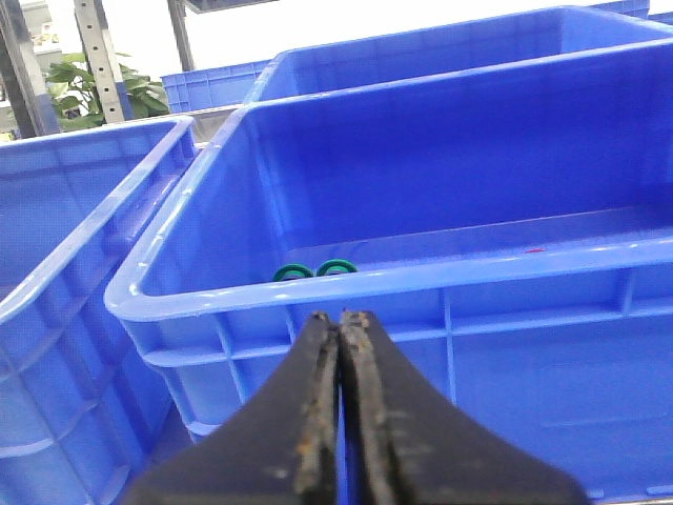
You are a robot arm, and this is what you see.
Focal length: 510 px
Point (89, 369) closer than point (488, 327)? (Y/N) -> N
In this image, is point (647, 465) over 60 centimetres away from the camera? (Y/N) -> N
How far is point (440, 430) from where the picture was taken? A rough figure will do. Don't use digits. -> Seven centimetres
how far is it point (67, 249) to point (431, 295)
A rough figure will do. Don't use digits. -> Nineteen centimetres
What's the distance from my viewpoint to point (431, 295)? A rough figure will do. Don't use digits. -> Twenty-one centimetres
How far into the scene is point (106, 418), counting from the camera? A rough figure will do. Don't use digits. -> Twenty-nine centimetres
How far is point (67, 249) from where the picture was taken? A rough figure will do. Don't use digits. -> Twenty-seven centimetres
